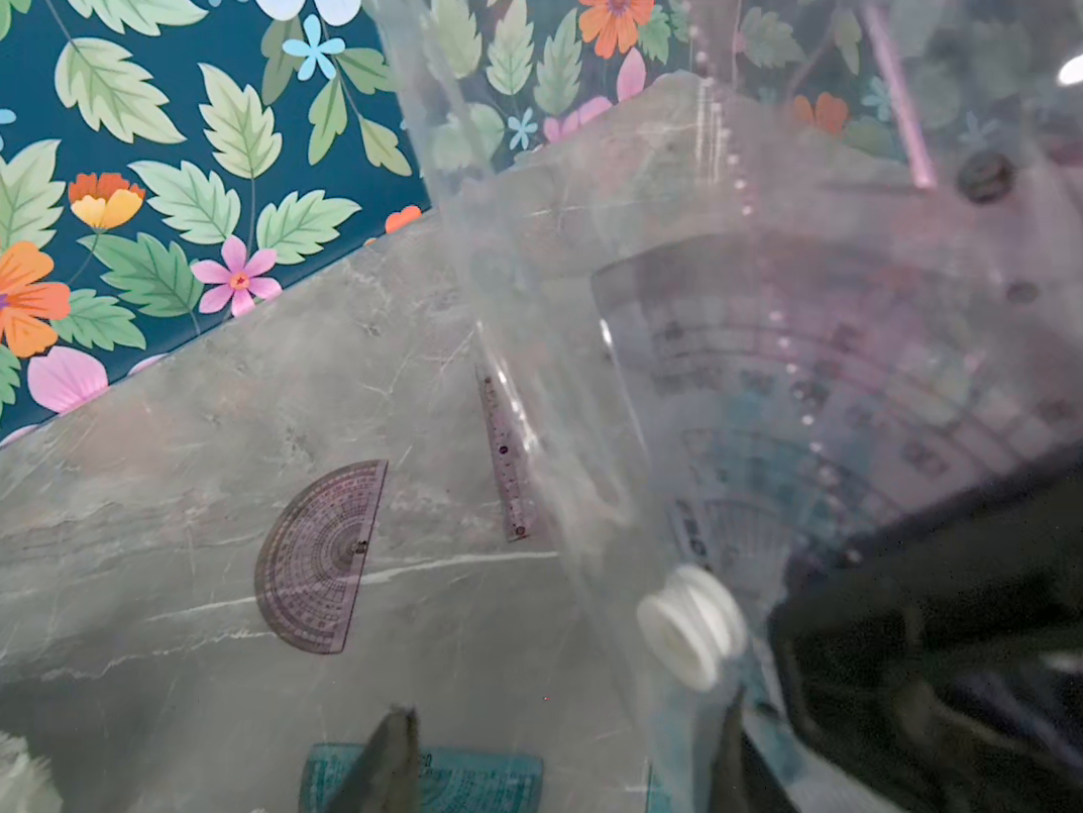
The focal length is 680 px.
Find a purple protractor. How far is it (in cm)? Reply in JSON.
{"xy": [313, 549], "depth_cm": 34.8}
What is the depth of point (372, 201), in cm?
52.8
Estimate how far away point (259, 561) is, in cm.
34.8
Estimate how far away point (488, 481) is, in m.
0.364
